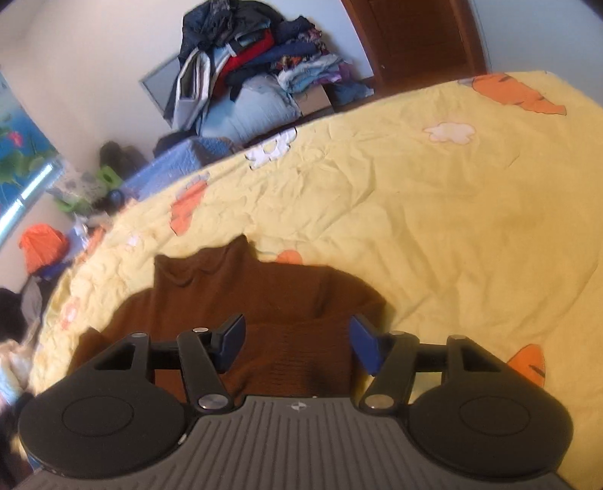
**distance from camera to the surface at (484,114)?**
about 28.7 centimetres

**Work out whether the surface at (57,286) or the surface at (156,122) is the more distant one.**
the surface at (156,122)

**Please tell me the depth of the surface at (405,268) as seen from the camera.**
about 21.3 centimetres

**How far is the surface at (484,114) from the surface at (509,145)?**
about 8.1 centimetres

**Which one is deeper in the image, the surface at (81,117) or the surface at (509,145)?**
the surface at (81,117)

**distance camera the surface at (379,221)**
about 25.8 centimetres

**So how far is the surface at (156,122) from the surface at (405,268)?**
about 273.9 centimetres

